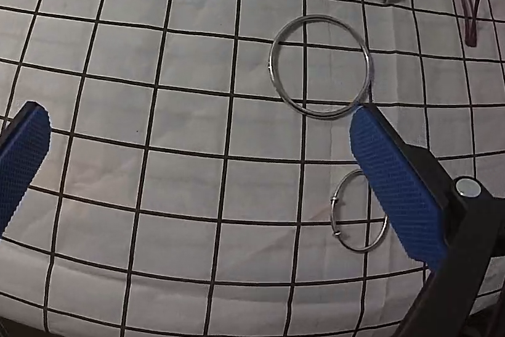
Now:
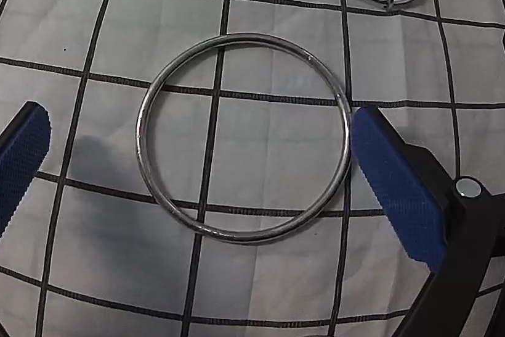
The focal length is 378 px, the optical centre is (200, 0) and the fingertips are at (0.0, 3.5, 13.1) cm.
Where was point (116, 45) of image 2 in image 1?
[250, 21]
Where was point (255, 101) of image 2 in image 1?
[323, 49]
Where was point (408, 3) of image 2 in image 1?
[396, 0]
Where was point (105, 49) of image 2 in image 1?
[244, 23]
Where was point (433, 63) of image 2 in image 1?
[410, 32]
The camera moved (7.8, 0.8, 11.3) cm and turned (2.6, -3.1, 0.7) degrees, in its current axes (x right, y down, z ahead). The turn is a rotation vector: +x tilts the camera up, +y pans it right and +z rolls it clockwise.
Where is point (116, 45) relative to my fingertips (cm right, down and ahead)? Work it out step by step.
In image 1: (250, 21)
Lens distortion: small
With the camera's turn undone = (250, 21) rotated by (-2.6, 3.1, -0.7) degrees = (272, 38)
Shift in x = 272 − 116 = 156 px
Pixels from centre = 272 − 200 = 72 px
Depth = (focal length × move right − pixels from centre × move ahead) ÷ shift = (378 × 7.8 − 72 × 11.3) ÷ 156 = (2948.4 − 813.6) ÷ 156 = 2134.8 ÷ 156 = 13.7 cm
Right of the camera = (x − centre x) × depth ÷ focal length = (116 − 200) × 13.7 ÷ 378 = -3.0 cm
Down from the camera = (y − centre y) × depth ÷ focal length = (45 − 0) × 13.7 ÷ 378 = 1.6 cm
Offset = (right, down, depth) − fingertips = (-3.0, 1.6, 13.7) − (0.0, 3.5, 13.1) = (-3.0, -1.9, 0.6) cm
Between the fingers? maybe
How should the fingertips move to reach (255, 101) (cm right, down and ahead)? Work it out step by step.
In image 1: (323, 49)
Lens distortion: too large to triangulate
Estimated depth ≈ 12.4 cm
Right of the camera = (x − centre x) × depth ÷ focal length = (255 − 200) × 12.4 ÷ 378 = 1.8 cm
Down from the camera = (y − centre y) × depth ÷ focal length = (101 − 0) × 12.4 ÷ 378 = 3.3 cm
Offset = (right, down, depth) − fingertips = (1.8, 3.3, 12.4) − (0.0, 3.5, 13.1) = (1.8, -0.2, -0.7) cm
Between the fingers? yes
